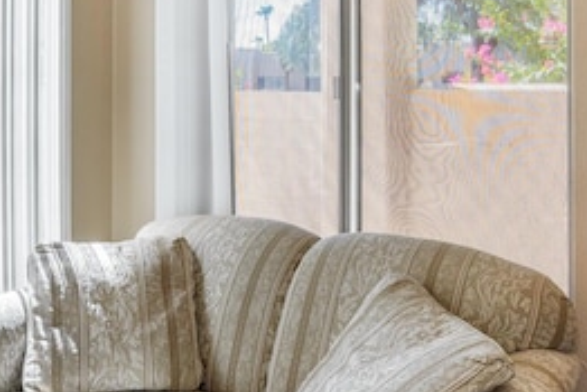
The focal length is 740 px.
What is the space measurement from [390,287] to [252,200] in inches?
38.0

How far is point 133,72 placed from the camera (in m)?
3.03

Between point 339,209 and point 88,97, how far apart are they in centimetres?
114

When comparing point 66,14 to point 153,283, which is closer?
point 153,283

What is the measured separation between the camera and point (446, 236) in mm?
2459

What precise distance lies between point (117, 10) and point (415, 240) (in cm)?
163

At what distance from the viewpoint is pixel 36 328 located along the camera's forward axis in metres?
2.13

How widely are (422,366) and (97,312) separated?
38.1 inches

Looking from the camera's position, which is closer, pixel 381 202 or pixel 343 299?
pixel 343 299

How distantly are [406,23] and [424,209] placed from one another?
0.60 m

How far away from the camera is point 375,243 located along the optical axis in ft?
7.29

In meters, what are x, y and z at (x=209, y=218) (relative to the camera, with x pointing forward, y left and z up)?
(2.57, 0.29, -0.07)

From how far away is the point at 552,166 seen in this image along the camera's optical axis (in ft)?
7.39

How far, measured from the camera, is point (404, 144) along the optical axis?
249 cm

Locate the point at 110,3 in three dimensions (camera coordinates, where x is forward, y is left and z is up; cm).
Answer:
(301, 77, 81)

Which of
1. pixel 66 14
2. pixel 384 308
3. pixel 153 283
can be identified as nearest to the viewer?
pixel 384 308

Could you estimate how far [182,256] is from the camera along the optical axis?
7.89ft

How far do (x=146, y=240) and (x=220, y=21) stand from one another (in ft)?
2.92

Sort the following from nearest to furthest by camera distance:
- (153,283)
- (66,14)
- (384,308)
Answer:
1. (384,308)
2. (153,283)
3. (66,14)

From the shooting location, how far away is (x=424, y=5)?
7.80ft

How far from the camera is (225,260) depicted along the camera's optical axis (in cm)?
238

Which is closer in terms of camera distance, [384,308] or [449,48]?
[384,308]

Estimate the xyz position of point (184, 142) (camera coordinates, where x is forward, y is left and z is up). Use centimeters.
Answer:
(287, 43, 21)
